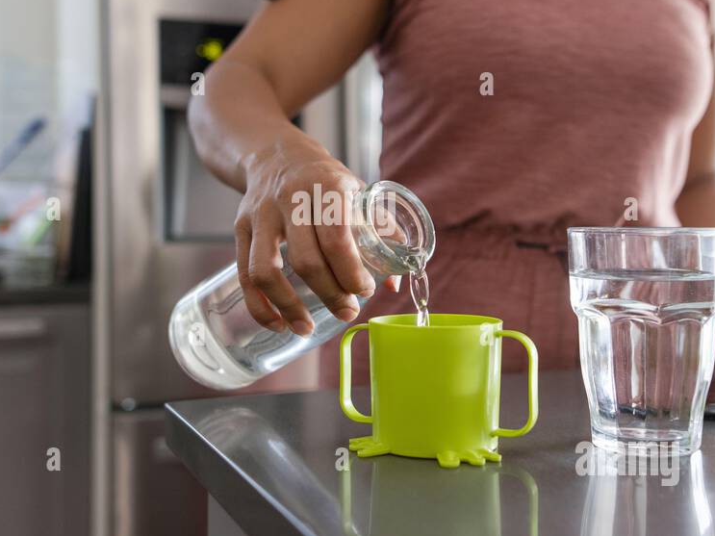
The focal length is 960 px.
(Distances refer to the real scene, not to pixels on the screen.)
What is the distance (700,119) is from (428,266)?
1.50 feet

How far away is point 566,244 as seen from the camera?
1.07 m

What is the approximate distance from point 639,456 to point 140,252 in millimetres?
1133

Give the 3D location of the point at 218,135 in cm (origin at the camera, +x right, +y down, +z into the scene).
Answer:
(-13, -12, 87)

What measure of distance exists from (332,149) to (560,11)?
30.6 inches

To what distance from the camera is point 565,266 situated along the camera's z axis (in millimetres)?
1063

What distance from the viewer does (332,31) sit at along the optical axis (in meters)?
1.07

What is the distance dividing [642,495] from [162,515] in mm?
1235

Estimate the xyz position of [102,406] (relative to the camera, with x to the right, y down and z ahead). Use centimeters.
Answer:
(-42, 23, 159)

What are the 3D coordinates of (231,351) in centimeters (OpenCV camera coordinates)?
(-10, 6, 73)

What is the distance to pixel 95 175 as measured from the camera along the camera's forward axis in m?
1.57

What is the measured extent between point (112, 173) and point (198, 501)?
57 cm

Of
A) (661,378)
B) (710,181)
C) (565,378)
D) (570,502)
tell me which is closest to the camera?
(570,502)

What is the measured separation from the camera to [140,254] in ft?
5.22

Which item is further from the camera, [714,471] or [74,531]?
[74,531]

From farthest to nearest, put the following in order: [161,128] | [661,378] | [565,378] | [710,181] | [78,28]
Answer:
[78,28] > [161,128] > [710,181] > [565,378] > [661,378]

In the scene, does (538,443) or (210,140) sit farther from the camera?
(210,140)

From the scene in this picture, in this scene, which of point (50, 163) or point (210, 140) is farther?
point (50, 163)

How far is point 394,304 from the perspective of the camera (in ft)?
3.55

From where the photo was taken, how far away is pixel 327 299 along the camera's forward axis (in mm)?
597

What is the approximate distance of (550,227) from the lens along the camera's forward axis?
108 centimetres

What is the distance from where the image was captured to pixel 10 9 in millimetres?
2302

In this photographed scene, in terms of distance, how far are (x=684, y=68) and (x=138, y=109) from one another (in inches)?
34.4
